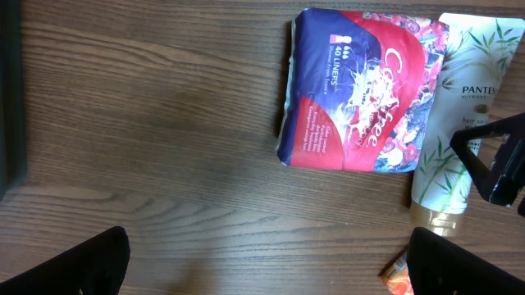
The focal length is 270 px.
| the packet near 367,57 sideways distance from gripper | 0.082 metres right. |
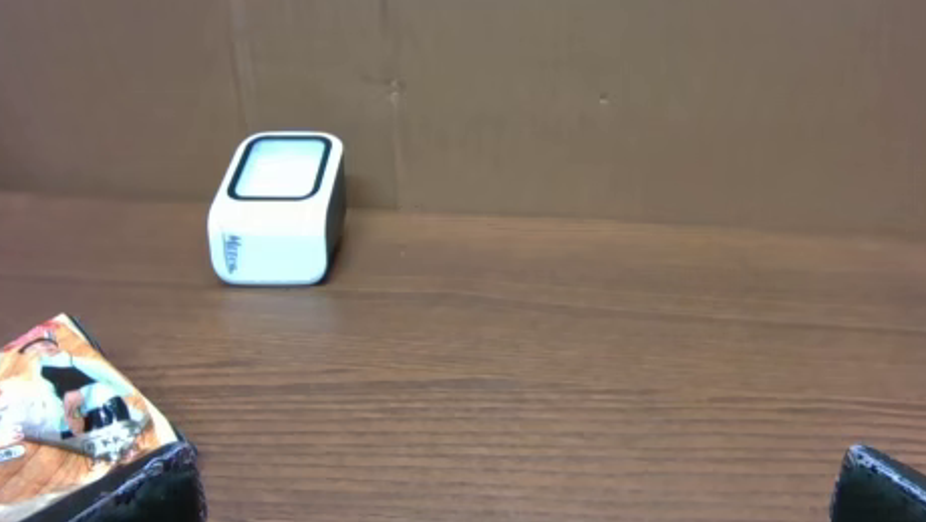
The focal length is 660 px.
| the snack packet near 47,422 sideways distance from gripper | 0.222 metres left. |
